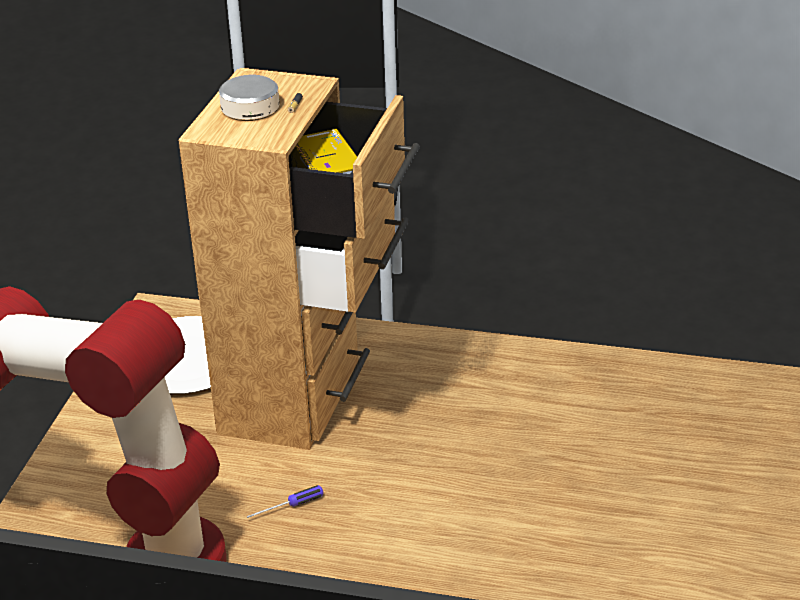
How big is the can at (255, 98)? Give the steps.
Real size: about 8.2 cm
Edge pixels: (220, 98), (278, 98)
Size in the image = 278 - 220 = 58 px
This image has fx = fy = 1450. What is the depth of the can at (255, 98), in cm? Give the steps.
Depth = focal length * real size / size in the image = 1450 * 8.2 / 58 = 205.0 cm
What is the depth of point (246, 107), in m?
2.058
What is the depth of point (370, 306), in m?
3.848
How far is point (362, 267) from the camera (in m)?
2.135
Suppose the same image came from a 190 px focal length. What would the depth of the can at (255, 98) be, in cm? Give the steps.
Depth = focal length * real size / size in the image = 190 * 8.2 / 58 = 26.9 cm
